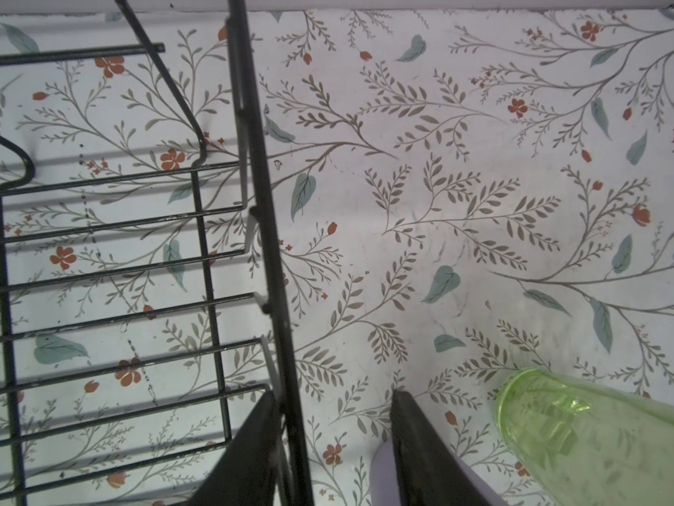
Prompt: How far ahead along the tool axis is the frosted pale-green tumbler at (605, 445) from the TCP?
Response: about 1.2 centimetres

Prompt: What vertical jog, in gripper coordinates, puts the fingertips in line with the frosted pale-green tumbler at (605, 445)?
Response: down: 4.4 centimetres

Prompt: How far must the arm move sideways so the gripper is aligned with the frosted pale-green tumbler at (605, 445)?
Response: right: 12.2 centimetres

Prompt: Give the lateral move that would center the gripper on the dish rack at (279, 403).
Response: left: 1.6 centimetres

